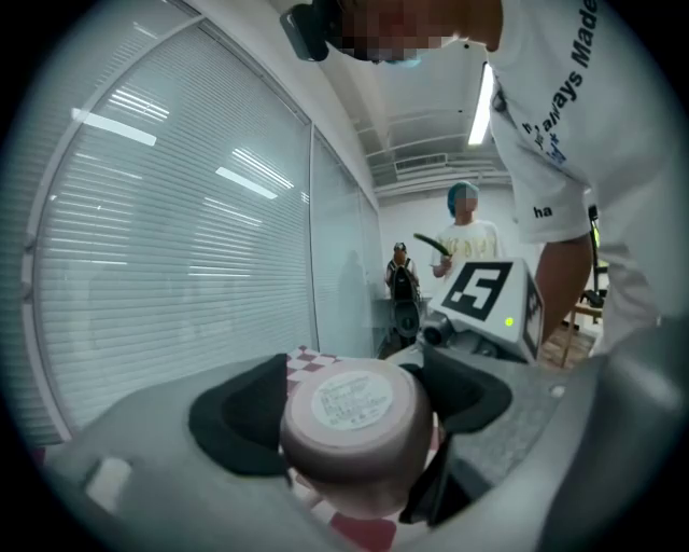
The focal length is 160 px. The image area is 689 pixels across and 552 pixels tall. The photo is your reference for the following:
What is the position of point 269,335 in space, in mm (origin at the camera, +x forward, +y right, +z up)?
(680, -378, -284)

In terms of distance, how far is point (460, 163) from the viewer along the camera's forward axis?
8.605 feet

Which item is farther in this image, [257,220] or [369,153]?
[369,153]

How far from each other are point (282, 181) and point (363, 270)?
146.9 cm

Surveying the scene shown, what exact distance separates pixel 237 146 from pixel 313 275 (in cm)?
85.1

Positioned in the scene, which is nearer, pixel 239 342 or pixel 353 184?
pixel 239 342

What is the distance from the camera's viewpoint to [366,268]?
2.261 metres

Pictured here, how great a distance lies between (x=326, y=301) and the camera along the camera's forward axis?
119.8cm

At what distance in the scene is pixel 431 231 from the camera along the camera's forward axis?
326.2 centimetres

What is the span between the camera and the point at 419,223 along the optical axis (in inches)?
131.95

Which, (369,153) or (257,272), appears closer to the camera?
(257,272)

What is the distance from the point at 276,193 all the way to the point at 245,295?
0.569 m

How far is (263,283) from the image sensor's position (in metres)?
0.687

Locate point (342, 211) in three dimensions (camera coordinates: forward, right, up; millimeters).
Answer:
(1654, -87, 669)

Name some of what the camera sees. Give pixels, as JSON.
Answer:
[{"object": "round label", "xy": [350, 401]}]

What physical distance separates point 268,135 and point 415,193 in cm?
355.5

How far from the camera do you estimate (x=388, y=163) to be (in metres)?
3.074

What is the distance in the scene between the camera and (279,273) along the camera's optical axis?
788mm
